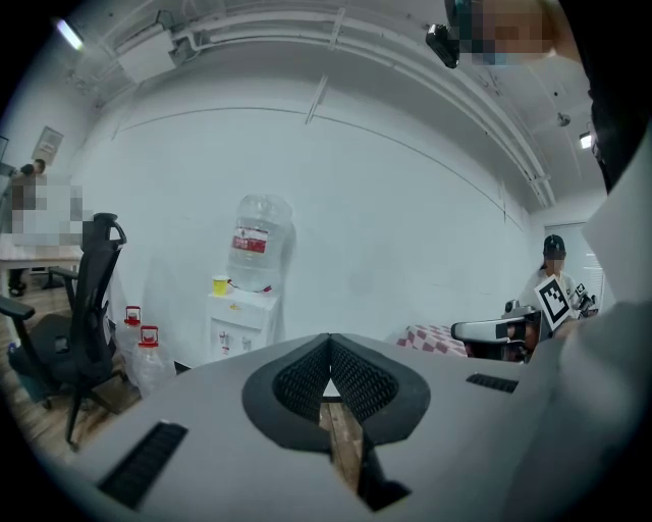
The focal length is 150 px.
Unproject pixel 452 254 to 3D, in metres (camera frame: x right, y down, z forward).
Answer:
(1.057, -0.044, 1.069)

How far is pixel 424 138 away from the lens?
3.442 feet

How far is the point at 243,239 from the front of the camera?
627 millimetres

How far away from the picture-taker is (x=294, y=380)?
61 mm

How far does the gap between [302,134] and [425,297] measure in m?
1.503

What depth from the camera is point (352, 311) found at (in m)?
0.953

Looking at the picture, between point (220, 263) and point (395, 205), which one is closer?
point (220, 263)

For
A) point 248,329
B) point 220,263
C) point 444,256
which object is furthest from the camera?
point 444,256

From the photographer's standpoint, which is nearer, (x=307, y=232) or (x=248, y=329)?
(x=248, y=329)

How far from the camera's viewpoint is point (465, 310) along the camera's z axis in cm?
110.0

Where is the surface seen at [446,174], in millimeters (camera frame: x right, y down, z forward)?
(1094, -772, 1075)

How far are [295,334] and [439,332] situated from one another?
94.6 cm

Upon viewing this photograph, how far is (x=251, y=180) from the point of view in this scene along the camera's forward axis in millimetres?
865

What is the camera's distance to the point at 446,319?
106.5cm

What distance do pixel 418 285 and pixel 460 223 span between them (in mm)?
737

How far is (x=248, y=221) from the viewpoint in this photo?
63.0 cm

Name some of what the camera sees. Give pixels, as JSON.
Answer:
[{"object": "water dispenser", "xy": [241, 323]}]

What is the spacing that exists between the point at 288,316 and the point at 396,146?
1500 mm
